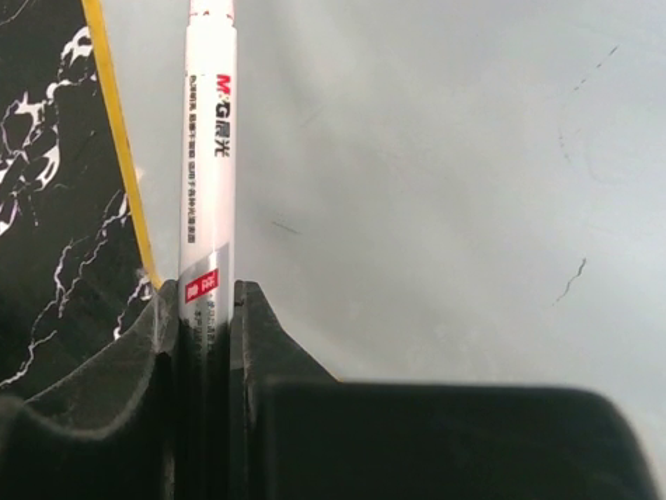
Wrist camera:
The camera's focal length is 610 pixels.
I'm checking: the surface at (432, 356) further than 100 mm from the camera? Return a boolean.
true
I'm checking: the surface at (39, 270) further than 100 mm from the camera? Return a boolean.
true
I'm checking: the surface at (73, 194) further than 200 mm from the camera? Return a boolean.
true
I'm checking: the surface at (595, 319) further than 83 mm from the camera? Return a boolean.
true
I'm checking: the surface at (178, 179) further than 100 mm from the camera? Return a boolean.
true
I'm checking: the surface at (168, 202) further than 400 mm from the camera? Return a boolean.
false
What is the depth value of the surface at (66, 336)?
The camera is separated from the surface at (66, 336) by 340 mm.
